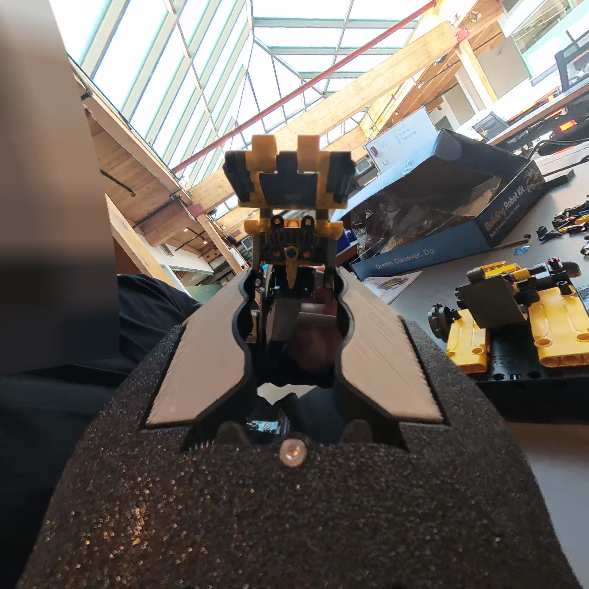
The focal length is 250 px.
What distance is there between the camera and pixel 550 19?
14.049 feet

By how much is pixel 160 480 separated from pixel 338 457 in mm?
35

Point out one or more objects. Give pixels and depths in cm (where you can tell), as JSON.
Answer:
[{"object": "skylight", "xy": [197, 57], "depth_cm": 485.8}, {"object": "table", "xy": [541, 478]}, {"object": "whiteboard", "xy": [401, 140], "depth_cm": 297.0}]

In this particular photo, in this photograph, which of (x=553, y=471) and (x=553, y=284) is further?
(x=553, y=284)

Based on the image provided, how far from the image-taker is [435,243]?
1.406ft

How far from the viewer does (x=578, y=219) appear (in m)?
0.30

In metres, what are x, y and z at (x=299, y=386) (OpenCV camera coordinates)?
(0.008, 0.163, 0.437)

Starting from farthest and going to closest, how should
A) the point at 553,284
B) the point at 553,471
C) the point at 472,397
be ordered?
the point at 553,284, the point at 553,471, the point at 472,397

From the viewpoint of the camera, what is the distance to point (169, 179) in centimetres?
425.2

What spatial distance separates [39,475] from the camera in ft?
0.61

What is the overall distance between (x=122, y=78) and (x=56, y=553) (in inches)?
214.67

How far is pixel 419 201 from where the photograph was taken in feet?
1.78

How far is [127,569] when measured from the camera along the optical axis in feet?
0.12

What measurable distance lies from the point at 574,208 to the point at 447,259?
0.510 ft

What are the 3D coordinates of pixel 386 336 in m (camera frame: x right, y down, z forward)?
(0.033, 0.015, 0.087)

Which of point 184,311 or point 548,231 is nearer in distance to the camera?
point 548,231

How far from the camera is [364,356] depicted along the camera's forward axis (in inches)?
3.13

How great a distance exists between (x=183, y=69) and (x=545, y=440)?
6523 millimetres
